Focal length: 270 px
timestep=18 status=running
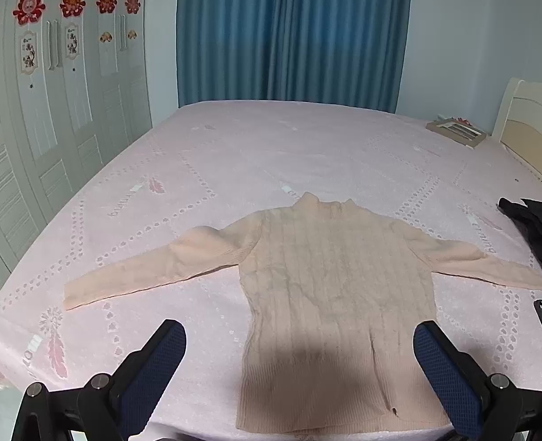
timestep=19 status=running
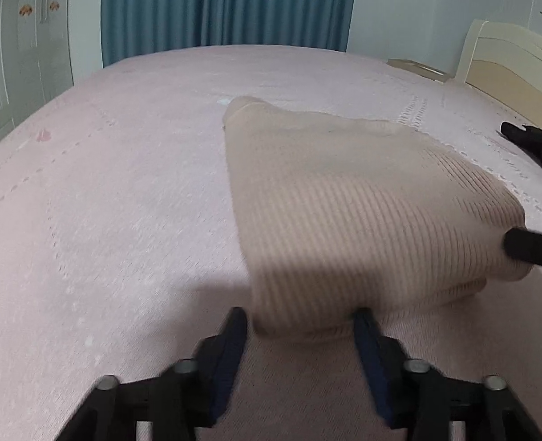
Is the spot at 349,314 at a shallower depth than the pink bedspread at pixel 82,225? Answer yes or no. yes
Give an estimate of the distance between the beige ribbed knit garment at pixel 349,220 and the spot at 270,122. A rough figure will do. 6 in
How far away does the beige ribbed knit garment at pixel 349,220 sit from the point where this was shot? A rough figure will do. 5 in
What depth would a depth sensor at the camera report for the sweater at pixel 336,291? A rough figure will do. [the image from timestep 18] 17 in
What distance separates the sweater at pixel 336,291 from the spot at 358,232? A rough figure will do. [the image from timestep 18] 7 in
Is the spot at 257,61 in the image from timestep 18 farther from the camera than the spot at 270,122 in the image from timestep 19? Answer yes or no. yes
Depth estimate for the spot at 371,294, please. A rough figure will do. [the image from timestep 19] 4 in
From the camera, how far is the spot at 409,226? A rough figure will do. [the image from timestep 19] 5 in
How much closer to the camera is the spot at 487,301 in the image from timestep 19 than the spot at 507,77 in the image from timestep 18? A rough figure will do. 46 in
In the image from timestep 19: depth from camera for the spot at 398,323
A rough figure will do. 6 in
